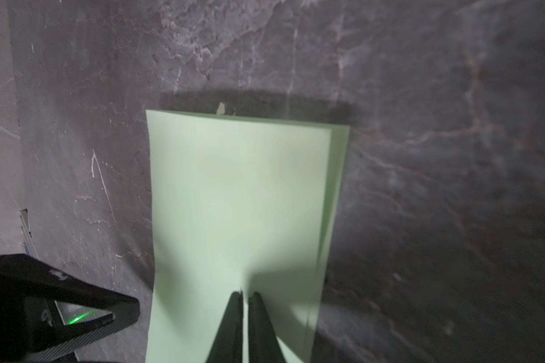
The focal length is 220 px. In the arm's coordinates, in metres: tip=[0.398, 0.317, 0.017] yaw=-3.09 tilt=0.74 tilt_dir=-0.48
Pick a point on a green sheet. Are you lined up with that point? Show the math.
Green sheet: at (245, 176)
Spot straight below the gripper: (250, 297)
Gap right in the picture ≈ 0.000 m
Gap up in the picture ≈ 0.050 m
Picture right, in the arm's axes = (cos(yaw), sin(yaw)) = (cos(-3.09), sin(-3.09)) = (-0.999, -0.052)
Picture up, in the arm's axes = (-sin(yaw), cos(yaw)) = (0.052, -0.999)
Move = gap right × picture right + gap up × picture up = 0.000 × (-0.999, -0.052) + 0.050 × (0.052, -0.999) = (0.003, -0.050) m
Target = tip + move = (0.398, 0.317) + (0.003, -0.050) = (0.401, 0.267) m
Length of the move = √(0.003² + (-0.050)²) = 0.050 m
Lined up (within 0.02 m)? 0.050 ≥ 0.02, so no
